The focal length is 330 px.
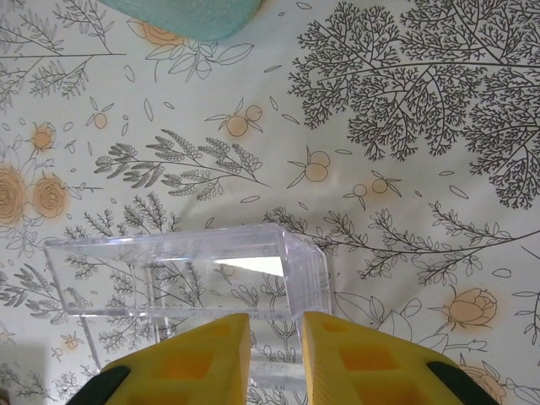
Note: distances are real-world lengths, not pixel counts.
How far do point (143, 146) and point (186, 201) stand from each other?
0.137 ft

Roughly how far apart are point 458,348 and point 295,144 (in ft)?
0.395

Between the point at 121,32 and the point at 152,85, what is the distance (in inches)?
1.48

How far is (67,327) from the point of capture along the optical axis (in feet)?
0.717

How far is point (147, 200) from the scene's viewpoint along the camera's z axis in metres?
0.191

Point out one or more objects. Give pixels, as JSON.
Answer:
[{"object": "clear acrylic box", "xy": [181, 270]}]

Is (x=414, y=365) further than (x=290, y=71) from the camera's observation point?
No

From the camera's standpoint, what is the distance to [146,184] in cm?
19.1

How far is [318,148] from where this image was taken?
0.524 feet

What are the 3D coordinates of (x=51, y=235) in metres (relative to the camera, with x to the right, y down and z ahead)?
(-0.146, 0.022, 0.216)

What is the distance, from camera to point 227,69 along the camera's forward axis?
171 mm

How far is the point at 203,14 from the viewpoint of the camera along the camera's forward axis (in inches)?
5.19

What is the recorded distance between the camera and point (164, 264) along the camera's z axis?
0.190 m

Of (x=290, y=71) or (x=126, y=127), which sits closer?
(x=290, y=71)

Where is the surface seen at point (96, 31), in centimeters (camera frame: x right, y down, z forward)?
(-10.4, -10.1, 19.3)

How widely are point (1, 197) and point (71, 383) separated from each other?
13.7 cm

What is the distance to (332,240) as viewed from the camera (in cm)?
16.1

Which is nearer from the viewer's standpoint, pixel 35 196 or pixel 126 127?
pixel 126 127
